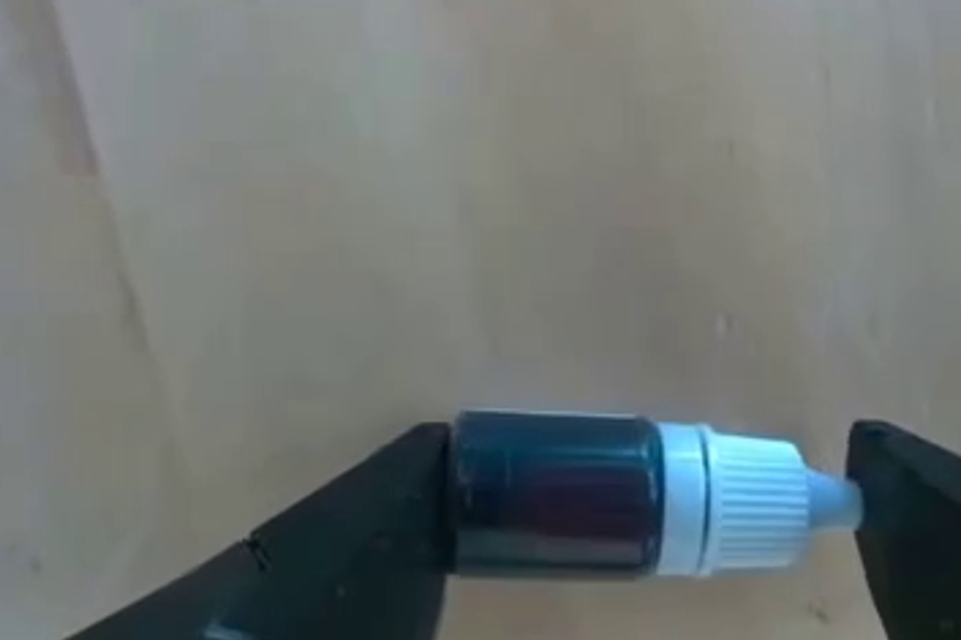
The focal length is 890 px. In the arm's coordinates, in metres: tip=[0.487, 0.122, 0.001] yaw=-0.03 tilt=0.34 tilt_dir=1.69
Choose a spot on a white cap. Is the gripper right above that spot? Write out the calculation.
White cap: pixel (744, 499)
Going straight down, the gripper lands at: (673, 473)
Offset right in the image: about 0.007 m
Offset up in the image: about -0.001 m
Image right, in the arm's axes = (cos(yaw), sin(yaw)) = (cos(-0.03), sin(-0.03)) = (1.000, -0.030)
Image up, in the arm's axes = (-sin(yaw), cos(yaw)) = (0.030, 1.000)
Move = offset right * image right + offset up * image up = 0.007 * (1.000, -0.030) + (-0.001) * (0.030, 1.000) = (0.007, -0.001) m
Target = tip + move = (0.487, 0.122) + (0.007, -0.001) = (0.494, 0.121) m
Length of the move = sqrt(0.007^2 + (-0.001)^2) = 0.007 m
Lined up (within 0.02 m)? 0.007 < 0.02, so yes
